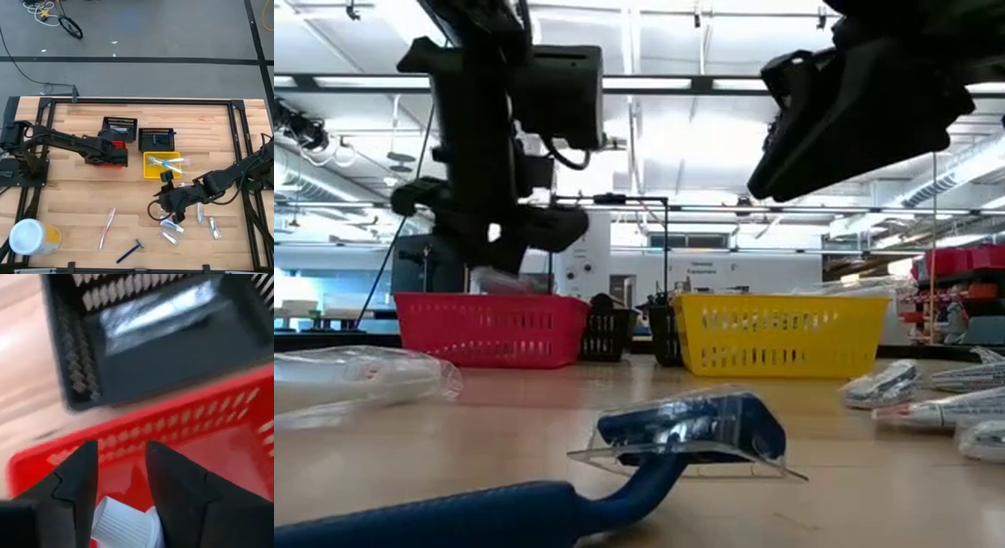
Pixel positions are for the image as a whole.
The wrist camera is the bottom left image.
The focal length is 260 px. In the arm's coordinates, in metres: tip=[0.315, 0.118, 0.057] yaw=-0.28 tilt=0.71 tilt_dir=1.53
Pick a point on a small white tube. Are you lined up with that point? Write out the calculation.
Small white tube: at (118, 521)
Where the gripper would land if lowered straight down: (136, 470)
Gap right in the image: about -0.001 m
Gap up in the image: about -0.025 m
Image right, in the arm's axes = (cos(yaw), sin(yaw)) = (cos(-0.28), sin(-0.28)) = (0.961, -0.276)
Image up, in the arm's axes = (-sin(yaw), cos(yaw)) = (0.276, 0.961)
Move = gap right * image right + gap up * image up = -0.001 * (0.961, -0.276) + (-0.025) * (0.276, 0.961) = (-0.008, -0.024) m
Goal = tip + move = (0.315, 0.118) + (-0.008, -0.024) = (0.307, 0.094) m
Distance to move = sqrt((-0.008)^2 + (-0.024)^2) = 0.025 m
Lined up (within 0.02 m)? 0.025 >= 0.02, so no
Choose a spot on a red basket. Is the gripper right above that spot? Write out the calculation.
Red basket: at (255, 438)
Where the gripper would land if lowered straight down: (136, 470)
Gap right in the image: about 0.076 m
Gap up in the image: about 0.018 m
Image right, in the arm's axes = (cos(yaw), sin(yaw)) = (cos(-0.28), sin(-0.28)) = (0.961, -0.276)
Image up, in the arm's axes = (-sin(yaw), cos(yaw)) = (0.276, 0.961)
Move = gap right * image right + gap up * image up = 0.076 * (0.961, -0.276) + 0.018 * (0.276, 0.961) = (0.078, -0.004) m
Goal = tip + move = (0.315, 0.118) + (0.078, -0.004) = (0.393, 0.114) m
Distance to move = sqrt(0.078^2 + (-0.004)^2) = 0.078 m
Lined up (within 0.02 m)? 0.078 >= 0.02, so no
